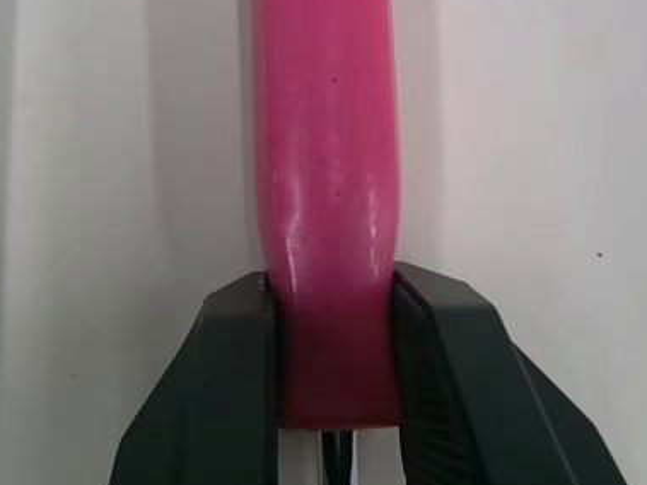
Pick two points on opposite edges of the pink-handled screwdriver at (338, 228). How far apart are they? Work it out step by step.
Real span ≈ 1.8 cm
Edge pixels: (261, 231), (396, 227)
Apparent span = √((396 − 261)² + (231 − 227)²) = 135 px
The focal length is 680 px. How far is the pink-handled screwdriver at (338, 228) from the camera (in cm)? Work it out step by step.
Distance from the camera = focal length × real span ÷ apparent span = 680 × 1.8 ÷ 135 = 9.1 cm
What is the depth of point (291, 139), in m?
0.092
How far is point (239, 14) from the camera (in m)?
0.112
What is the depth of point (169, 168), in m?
0.106
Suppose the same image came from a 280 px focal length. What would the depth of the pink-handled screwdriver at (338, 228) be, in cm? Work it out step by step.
Distance from the camera = focal length × real span ÷ apparent span = 280 × 1.8 ÷ 135 = 3.7 cm
